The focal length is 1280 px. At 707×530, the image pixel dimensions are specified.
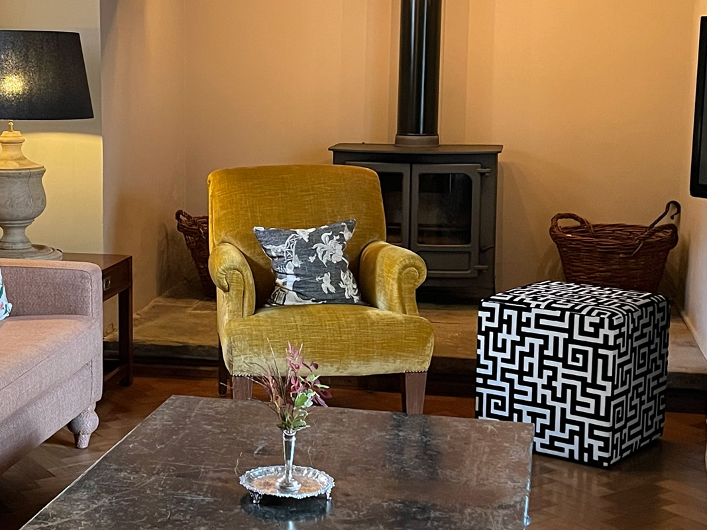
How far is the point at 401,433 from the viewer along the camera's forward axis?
266cm

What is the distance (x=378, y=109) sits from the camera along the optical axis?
5.52 m

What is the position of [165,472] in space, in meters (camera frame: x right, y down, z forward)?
(-0.35, 0.39, 2.35)

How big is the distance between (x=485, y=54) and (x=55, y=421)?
111 inches

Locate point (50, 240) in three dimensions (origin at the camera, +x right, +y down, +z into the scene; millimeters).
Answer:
(-1082, -89, 4489)

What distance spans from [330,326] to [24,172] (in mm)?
1116

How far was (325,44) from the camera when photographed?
5493 millimetres

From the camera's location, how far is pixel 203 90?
18.4 ft

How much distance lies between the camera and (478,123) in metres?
5.49

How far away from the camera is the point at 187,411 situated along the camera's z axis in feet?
9.08

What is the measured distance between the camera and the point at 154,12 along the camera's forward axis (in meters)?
5.02

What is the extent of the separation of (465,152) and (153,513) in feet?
10.2

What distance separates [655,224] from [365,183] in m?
1.59

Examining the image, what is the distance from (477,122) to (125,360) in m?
2.01

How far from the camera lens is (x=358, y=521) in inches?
84.3

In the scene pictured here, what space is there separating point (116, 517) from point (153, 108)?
124 inches

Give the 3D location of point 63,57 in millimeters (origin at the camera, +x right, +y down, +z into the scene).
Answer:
(-874, -629, 3786)

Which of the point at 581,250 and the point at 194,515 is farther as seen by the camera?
the point at 581,250

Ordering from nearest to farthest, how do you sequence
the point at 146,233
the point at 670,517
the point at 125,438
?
1. the point at 125,438
2. the point at 670,517
3. the point at 146,233

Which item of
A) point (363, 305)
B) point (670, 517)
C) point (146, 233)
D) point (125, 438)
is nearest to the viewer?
point (125, 438)

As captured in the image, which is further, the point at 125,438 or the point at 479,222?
the point at 479,222

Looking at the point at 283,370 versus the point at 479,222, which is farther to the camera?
the point at 479,222

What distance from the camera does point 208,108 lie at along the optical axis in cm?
561
